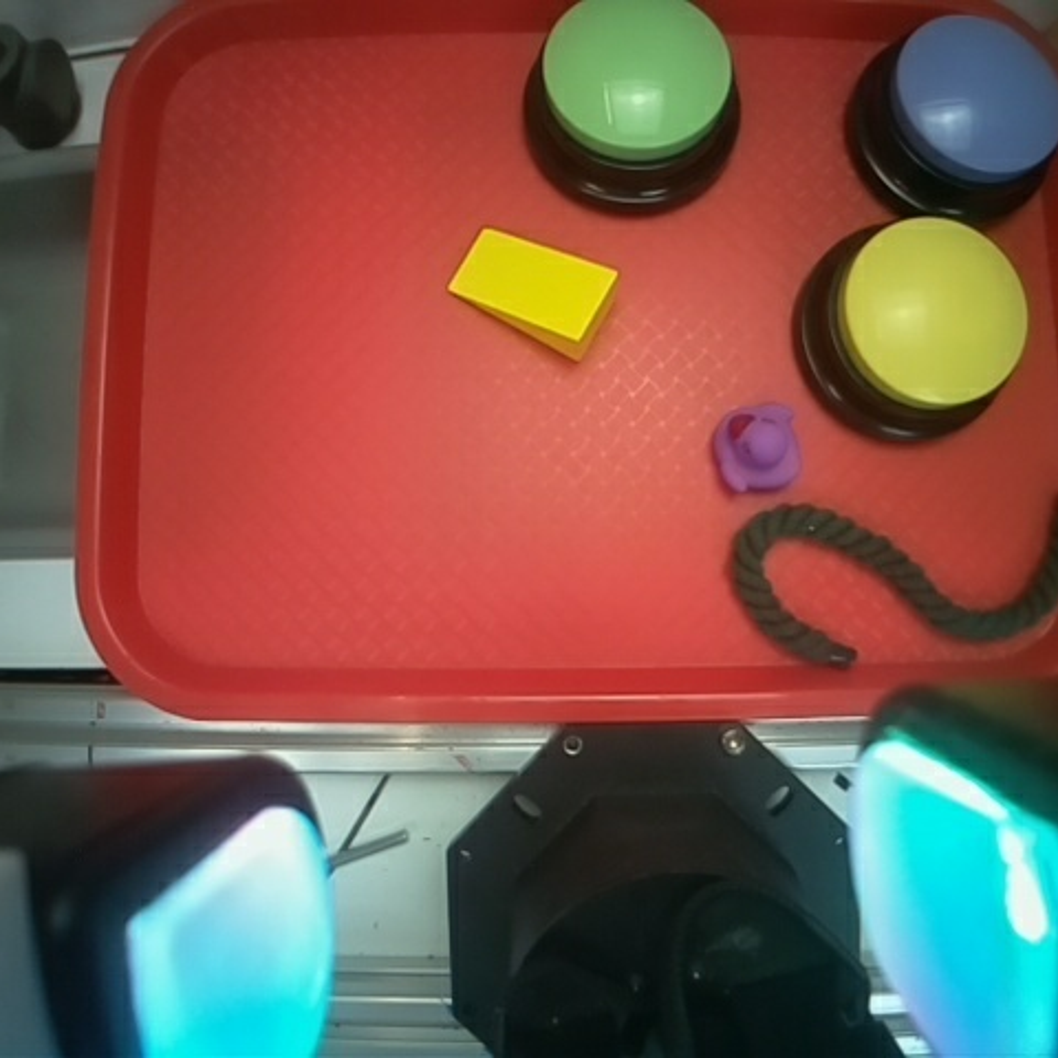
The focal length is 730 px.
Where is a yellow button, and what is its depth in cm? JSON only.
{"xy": [931, 298], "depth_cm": 24.8}
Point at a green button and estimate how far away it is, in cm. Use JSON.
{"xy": [638, 71], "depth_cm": 25.9}
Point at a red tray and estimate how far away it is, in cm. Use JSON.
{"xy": [366, 508], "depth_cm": 28.4}
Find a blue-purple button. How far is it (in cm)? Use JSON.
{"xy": [979, 100], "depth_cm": 25.4}
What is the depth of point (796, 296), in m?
0.287
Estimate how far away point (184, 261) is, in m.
0.287
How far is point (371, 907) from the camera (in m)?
0.283
